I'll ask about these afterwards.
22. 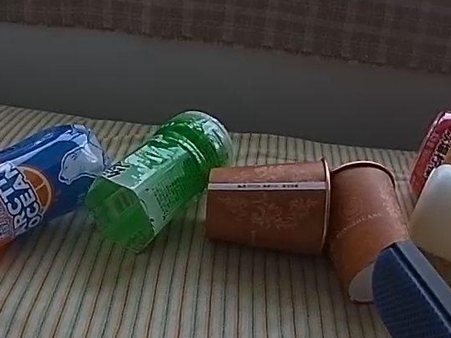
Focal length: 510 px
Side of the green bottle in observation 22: left.
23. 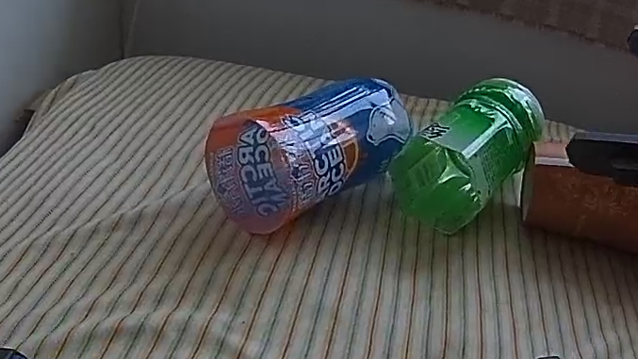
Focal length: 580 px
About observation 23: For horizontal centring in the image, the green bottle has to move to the left.
